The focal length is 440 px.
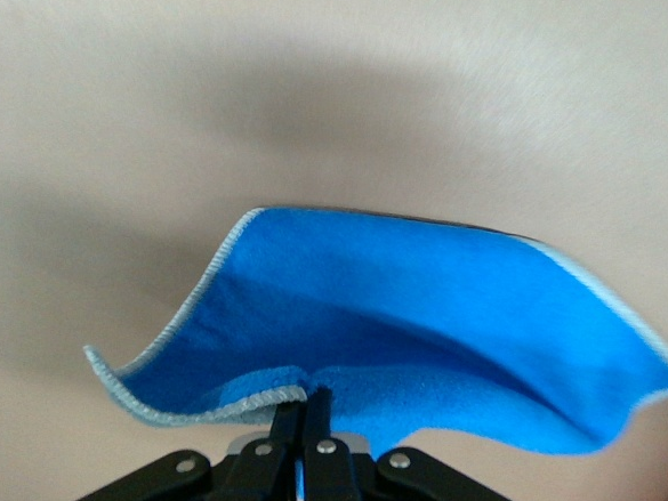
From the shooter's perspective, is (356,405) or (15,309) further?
(15,309)

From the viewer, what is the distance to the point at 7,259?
0.26 m

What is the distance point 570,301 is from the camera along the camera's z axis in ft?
0.62

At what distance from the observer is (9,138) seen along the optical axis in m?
0.24

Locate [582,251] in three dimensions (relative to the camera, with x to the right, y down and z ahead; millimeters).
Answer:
(120, 1, 211)

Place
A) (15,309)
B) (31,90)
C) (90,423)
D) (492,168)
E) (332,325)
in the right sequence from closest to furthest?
(332,325) < (492,168) < (31,90) < (15,309) < (90,423)

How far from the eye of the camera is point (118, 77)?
8.49 inches

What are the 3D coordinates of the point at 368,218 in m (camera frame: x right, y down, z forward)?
(0.015, -0.014, 0.198)

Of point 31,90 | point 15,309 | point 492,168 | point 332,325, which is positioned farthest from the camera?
point 15,309

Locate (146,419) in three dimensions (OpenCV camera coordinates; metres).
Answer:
(-0.067, 0.060, 0.156)

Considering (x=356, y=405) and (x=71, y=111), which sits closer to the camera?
(x=356, y=405)

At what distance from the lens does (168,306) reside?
10.14 inches

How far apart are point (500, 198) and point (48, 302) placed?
26.8 centimetres

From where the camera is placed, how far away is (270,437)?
0.415 feet

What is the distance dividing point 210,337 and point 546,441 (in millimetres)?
160

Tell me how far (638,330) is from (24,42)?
1.098 feet

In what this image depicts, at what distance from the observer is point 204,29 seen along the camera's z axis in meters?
0.20

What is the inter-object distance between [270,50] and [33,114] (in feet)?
0.43

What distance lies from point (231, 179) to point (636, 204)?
0.636ft

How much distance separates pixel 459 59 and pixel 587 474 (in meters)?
0.24

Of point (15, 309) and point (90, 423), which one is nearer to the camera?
point (15, 309)

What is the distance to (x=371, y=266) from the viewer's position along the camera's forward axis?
18.5 cm

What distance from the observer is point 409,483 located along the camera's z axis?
10.0 cm
